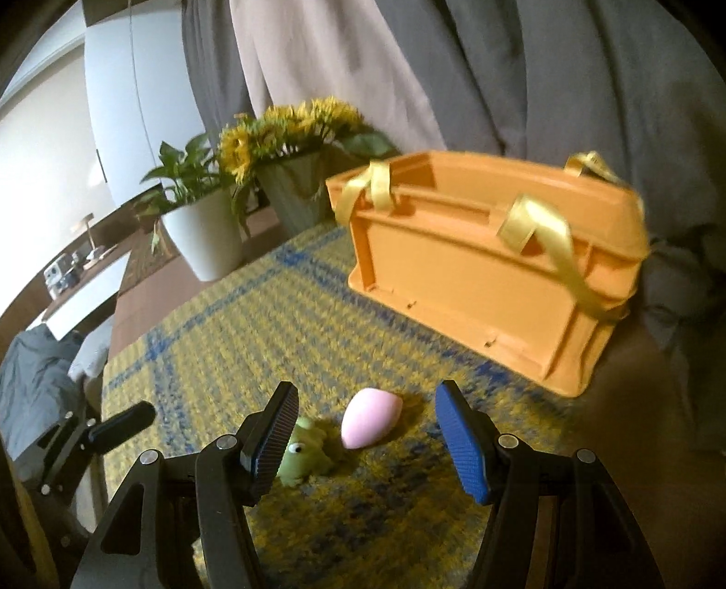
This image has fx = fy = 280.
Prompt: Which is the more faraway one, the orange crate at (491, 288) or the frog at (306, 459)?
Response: the orange crate

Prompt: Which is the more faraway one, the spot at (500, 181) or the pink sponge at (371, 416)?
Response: the spot at (500, 181)

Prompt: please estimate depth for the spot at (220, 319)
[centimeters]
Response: about 35.8cm

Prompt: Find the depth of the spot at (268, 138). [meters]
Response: about 0.374m

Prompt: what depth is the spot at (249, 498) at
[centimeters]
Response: about 5.7cm

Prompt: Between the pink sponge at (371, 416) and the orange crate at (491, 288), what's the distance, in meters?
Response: about 0.133m

